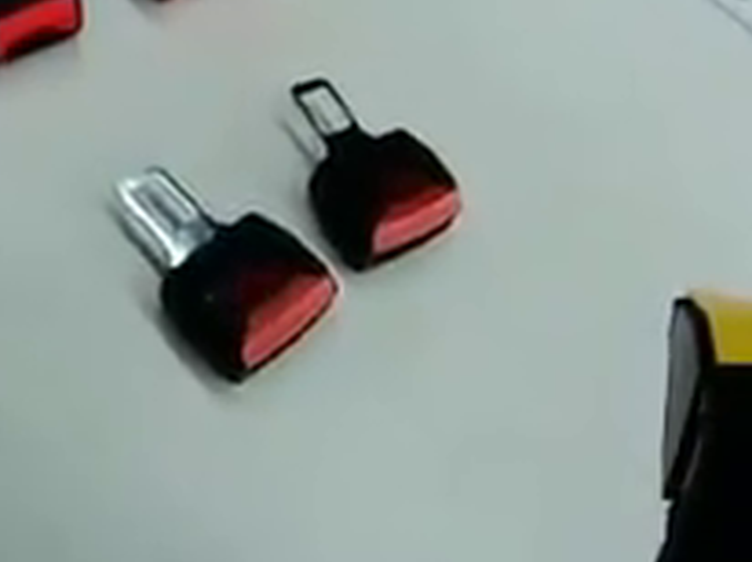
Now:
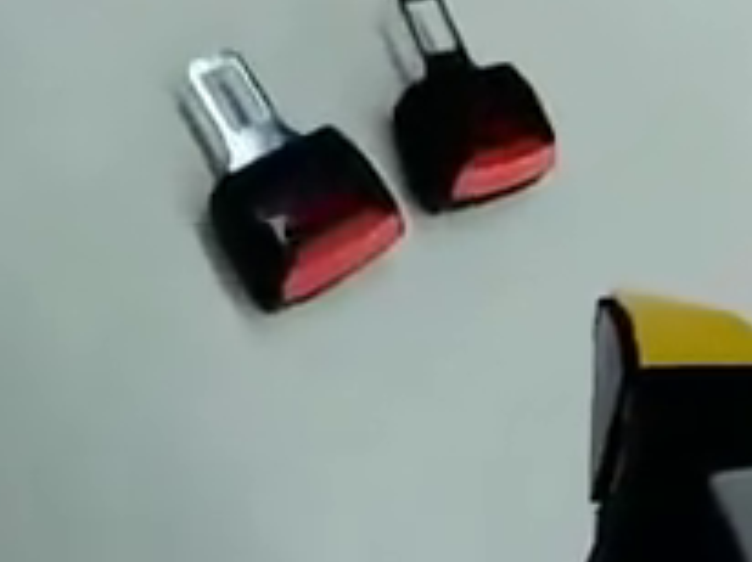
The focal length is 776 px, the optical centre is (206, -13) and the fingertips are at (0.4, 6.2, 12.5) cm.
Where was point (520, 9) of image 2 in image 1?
[406, 77]
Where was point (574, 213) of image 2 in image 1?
[491, 248]
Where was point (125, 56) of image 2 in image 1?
[57, 186]
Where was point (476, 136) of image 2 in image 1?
[386, 196]
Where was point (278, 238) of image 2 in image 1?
[227, 316]
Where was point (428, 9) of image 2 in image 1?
[321, 97]
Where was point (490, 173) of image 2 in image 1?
[404, 224]
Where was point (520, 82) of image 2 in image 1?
[415, 143]
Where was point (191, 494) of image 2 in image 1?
[195, 550]
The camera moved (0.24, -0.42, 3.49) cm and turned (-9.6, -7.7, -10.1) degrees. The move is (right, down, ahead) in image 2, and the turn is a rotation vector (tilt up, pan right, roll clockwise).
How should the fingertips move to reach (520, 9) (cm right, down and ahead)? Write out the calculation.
In image 1: (406, 77)
Lens distortion: too large to triangulate
Estimated depth ≈ 33.3 cm
Right of the camera ≈ 14.3 cm
Down from the camera ≈ 1.0 cm
Offset = (right, down, depth) - fingertips = (14.3, 1.0, 33.3) - (0.4, 6.2, 12.5) = (13.9, -5.2, 20.8) cm
Is that point where the fingertips would close? no
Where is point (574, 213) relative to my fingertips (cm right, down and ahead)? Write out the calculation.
In image 1: (491, 248)
Lens distortion: too large to triangulate
Estimated depth ≈ 27.7 cm
Right of the camera ≈ 14.8 cm
Down from the camera ≈ 9.1 cm
Offset = (right, down, depth) - fingertips = (14.8, 9.1, 27.7) - (0.4, 6.2, 12.5) = (14.4, 2.9, 15.2) cm
Is that point where the fingertips would close? no
